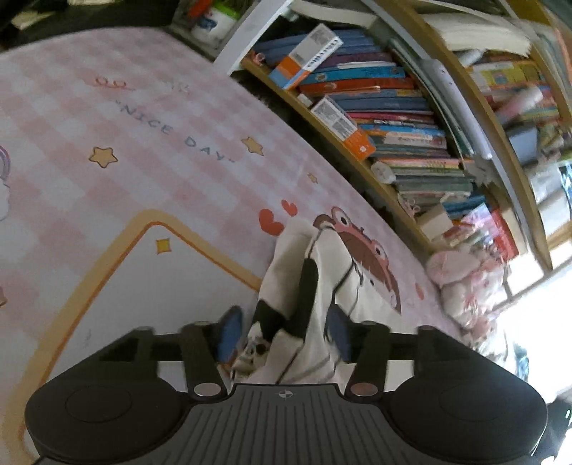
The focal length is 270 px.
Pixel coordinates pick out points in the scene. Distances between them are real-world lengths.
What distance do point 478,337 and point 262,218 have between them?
644 millimetres

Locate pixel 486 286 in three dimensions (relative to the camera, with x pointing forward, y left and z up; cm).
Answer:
(49.0, -46.3, -9.3)

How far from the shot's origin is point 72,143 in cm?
15.6

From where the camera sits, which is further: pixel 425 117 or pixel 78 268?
pixel 425 117

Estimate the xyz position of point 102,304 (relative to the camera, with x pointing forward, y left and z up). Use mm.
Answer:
(130, 110, -34)

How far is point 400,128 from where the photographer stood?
0.482 meters

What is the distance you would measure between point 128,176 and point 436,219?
1.923ft

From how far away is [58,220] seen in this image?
129mm

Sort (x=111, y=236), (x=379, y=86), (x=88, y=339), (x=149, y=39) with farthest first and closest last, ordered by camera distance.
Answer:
(x=379, y=86) > (x=149, y=39) > (x=111, y=236) > (x=88, y=339)

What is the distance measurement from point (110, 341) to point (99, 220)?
8.3 centimetres

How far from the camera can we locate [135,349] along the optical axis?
7.3cm

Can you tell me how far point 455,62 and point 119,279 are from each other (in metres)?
0.549

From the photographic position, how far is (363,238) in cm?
40.9

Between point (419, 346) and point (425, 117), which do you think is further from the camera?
point (425, 117)

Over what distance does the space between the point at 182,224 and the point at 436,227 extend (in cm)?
55.1

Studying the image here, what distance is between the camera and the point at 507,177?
0.483 m

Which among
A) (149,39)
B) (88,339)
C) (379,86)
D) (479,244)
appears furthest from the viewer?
(479,244)

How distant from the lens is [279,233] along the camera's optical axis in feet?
0.908

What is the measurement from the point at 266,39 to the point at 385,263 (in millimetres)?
494

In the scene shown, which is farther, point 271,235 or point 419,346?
point 271,235

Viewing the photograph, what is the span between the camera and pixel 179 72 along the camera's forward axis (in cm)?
31.5

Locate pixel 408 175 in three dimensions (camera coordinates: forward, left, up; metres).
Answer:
(0.543, -0.272, 0.159)

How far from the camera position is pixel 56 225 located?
0.415ft
